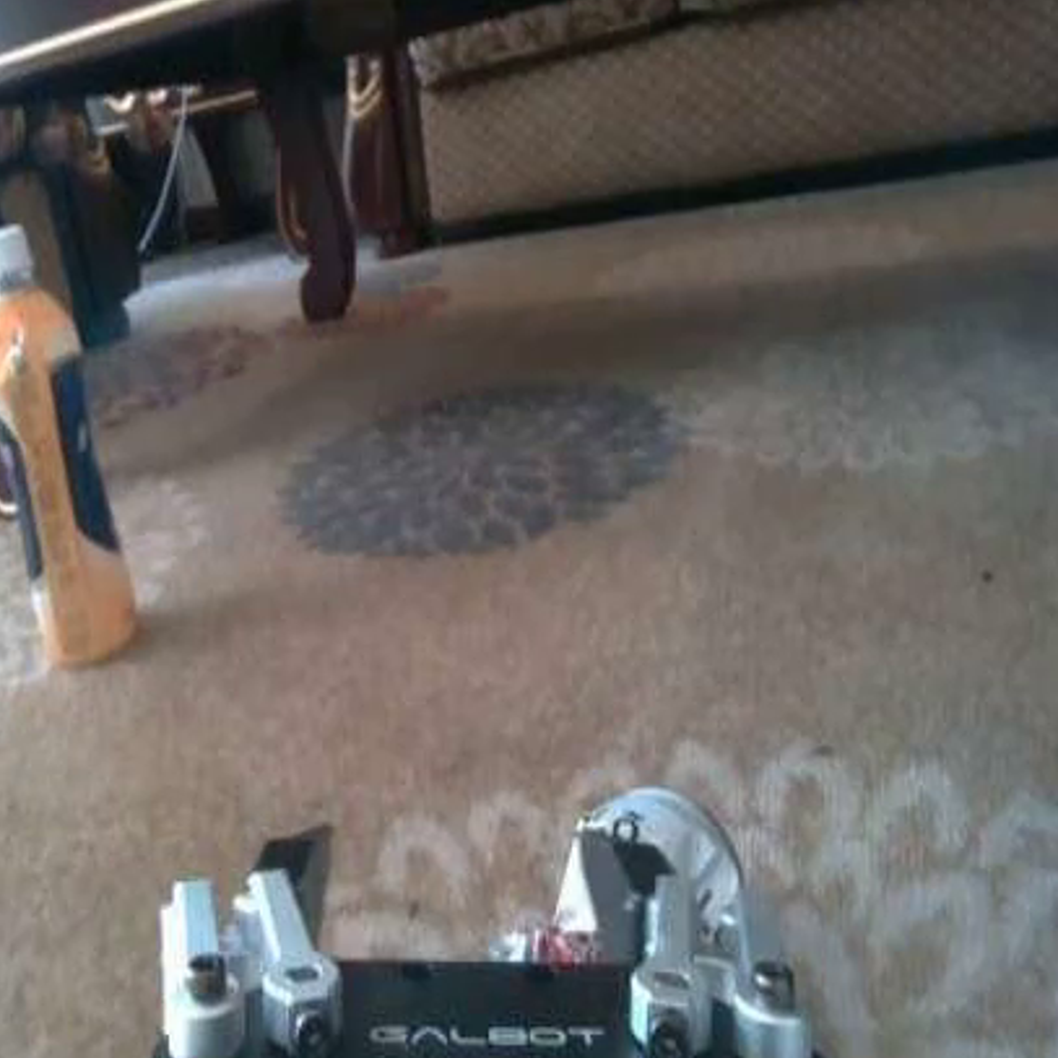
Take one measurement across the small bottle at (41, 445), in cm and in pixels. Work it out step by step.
Actual span ≈ 5.4 cm
Edges: (2, 454), (88, 436)
Span in pixels = √((88 − 2)² + (454 − 436)²) = 88 px
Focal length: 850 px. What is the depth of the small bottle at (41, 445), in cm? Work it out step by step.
Distance from the camera = focal length × actual span / span in pixels = 850 × 5.4 / 88 = 52.2 cm
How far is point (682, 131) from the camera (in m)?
1.59
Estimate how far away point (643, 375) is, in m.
0.86
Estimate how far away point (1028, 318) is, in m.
0.78
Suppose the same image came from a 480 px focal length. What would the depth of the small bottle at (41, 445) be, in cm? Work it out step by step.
Distance from the camera = focal length × actual span / span in pixels = 480 × 5.4 / 88 = 29.5 cm
